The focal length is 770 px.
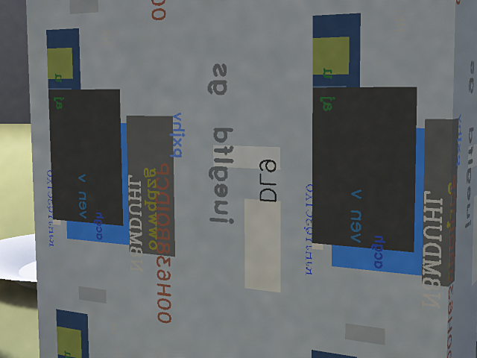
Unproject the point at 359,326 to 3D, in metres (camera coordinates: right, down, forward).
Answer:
(0.046, 0.056, 0.295)

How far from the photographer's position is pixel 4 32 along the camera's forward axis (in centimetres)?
306.3

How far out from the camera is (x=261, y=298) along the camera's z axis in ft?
1.028

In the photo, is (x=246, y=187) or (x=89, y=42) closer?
(x=246, y=187)

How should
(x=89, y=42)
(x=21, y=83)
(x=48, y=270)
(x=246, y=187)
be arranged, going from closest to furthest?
1. (x=246, y=187)
2. (x=89, y=42)
3. (x=48, y=270)
4. (x=21, y=83)

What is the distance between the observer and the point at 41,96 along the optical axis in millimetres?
355

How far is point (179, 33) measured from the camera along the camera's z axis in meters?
0.318

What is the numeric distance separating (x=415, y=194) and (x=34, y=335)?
234 mm

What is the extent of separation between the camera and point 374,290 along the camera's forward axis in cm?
29.1

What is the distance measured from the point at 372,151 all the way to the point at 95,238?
0.445ft

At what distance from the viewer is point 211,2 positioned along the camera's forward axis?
12.20 inches

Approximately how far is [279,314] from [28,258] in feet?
1.051

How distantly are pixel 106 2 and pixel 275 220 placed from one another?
120 millimetres

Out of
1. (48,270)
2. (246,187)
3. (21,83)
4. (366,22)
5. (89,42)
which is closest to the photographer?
(366,22)

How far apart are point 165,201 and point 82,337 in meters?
0.082

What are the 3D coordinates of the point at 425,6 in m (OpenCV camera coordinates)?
(0.066, -0.060, 0.271)

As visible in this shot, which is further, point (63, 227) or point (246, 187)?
point (63, 227)

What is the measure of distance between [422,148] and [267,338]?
10.0cm

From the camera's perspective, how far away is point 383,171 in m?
0.284

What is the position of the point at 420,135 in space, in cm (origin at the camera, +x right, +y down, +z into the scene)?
(6.5, -1.6, 27.7)

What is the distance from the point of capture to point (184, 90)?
0.320 metres

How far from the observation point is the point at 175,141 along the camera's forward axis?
0.324 metres

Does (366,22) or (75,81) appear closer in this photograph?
(366,22)
